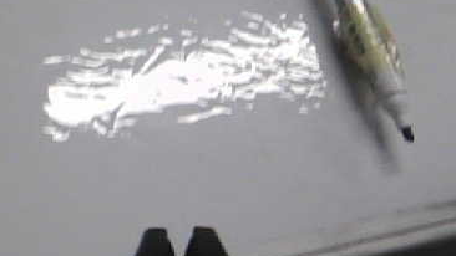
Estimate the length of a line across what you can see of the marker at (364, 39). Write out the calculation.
Real size: about 2.6 cm
Edge pixels: (345, 49), (388, 28)
Size in pixels = sqrt((388 - 345)^2 + (49 - 28)^2) = 48 px
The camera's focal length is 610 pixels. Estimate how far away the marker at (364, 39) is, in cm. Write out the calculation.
Distance = focal length * real size / size in pixels = 610 * 2.6 / 48 = 33.0 cm
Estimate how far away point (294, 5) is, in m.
0.350
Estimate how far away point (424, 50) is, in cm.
34.9
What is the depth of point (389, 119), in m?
0.325
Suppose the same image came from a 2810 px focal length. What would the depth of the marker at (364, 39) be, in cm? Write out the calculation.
Distance = focal length * real size / size in pixels = 2810 * 2.6 / 48 = 152.2 cm
